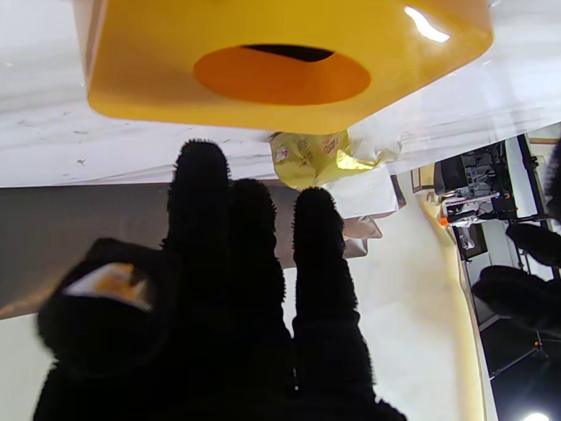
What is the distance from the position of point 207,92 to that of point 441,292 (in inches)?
39.27

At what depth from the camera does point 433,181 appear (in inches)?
41.98

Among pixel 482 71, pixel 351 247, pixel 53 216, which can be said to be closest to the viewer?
pixel 482 71

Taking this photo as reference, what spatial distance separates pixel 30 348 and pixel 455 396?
1022mm

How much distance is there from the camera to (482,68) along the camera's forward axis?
37.8 cm

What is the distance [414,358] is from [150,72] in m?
0.97

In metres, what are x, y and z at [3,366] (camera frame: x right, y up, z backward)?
(-0.361, -0.203, -0.394)

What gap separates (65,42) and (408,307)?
93.4 centimetres

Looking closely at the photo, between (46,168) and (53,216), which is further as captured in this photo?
(53,216)

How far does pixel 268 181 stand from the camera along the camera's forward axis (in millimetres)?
727

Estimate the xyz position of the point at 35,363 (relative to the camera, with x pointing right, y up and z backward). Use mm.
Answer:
(-332, -208, -415)

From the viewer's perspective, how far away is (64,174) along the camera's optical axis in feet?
1.40

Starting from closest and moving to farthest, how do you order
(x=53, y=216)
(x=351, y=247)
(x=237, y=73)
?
(x=237, y=73) < (x=53, y=216) < (x=351, y=247)

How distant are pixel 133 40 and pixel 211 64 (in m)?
0.04

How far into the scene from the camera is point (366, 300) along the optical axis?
2.802ft

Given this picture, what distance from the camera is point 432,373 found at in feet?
3.02

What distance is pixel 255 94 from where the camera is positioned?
16.5cm

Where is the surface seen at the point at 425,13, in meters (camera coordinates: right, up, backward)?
(0.051, 0.070, -0.125)

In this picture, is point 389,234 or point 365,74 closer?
point 365,74

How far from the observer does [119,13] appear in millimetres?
94

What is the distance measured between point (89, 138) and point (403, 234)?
2.689ft

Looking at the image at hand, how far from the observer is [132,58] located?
11.4 centimetres

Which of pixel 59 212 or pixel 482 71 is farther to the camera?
pixel 59 212
